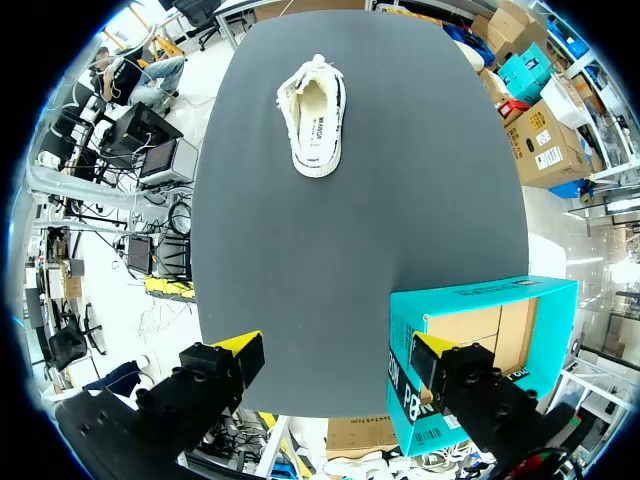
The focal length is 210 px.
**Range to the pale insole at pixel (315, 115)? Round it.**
Roughly 30 centimetres.

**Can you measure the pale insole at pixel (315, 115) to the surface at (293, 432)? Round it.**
170 centimetres

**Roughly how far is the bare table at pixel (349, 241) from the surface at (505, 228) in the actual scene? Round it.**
32 centimetres or so.

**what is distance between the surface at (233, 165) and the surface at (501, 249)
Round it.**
About 54 centimetres.

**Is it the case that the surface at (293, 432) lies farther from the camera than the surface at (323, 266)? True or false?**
true

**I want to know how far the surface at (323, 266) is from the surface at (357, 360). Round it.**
I'd say 17 centimetres.

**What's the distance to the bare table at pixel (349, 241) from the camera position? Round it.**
Close to 32 centimetres.

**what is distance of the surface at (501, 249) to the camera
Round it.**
Roughly 32 centimetres.

